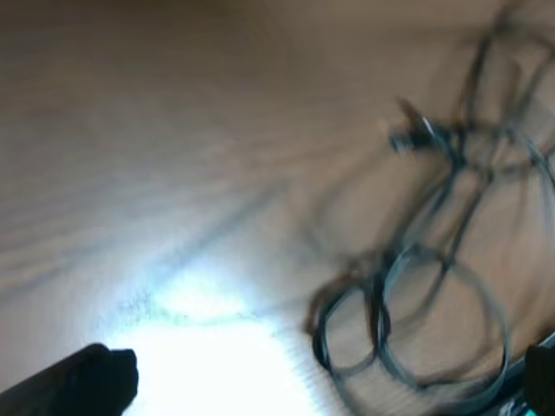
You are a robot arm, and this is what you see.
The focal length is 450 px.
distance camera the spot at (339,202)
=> approximately 27.3 centimeters
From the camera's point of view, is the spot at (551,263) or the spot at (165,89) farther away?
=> the spot at (551,263)
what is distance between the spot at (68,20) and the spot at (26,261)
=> approximately 11.6 centimeters
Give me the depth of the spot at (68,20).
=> approximately 22.0 centimeters
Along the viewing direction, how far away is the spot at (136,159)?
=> approximately 23.7 centimeters
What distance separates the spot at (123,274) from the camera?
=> approximately 24.3 centimeters
